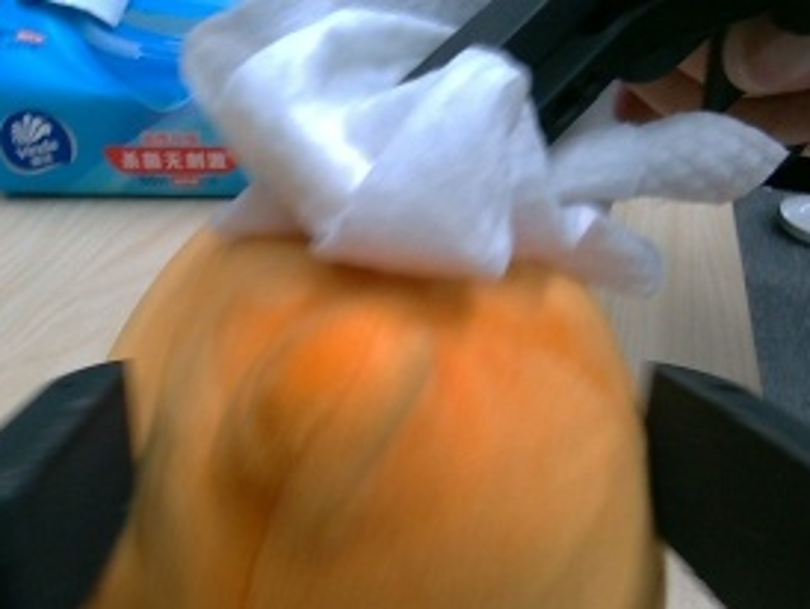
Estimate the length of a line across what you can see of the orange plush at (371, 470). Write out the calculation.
Real size ≈ 6.5 cm
Opposite edges: (140, 470), (642, 470)
Apparent size = 642 - 140 = 502 px
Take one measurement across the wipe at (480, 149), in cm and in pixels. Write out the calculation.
Real size ≈ 2.6 cm
Opposite edges: (471, 275), (489, 48)
Apparent size = sqrt((489 - 471)^2 + (275 - 48)^2) = 228 px
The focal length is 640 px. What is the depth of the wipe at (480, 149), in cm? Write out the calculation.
Depth = focal length * real size / apparent size = 640 * 2.6 / 228 = 7.3 cm
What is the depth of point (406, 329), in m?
0.08
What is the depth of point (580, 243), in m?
0.09
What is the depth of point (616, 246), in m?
0.10
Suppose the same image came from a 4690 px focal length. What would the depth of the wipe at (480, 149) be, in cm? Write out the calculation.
Depth = focal length * real size / apparent size = 4690 * 2.6 / 228 = 53.5 cm
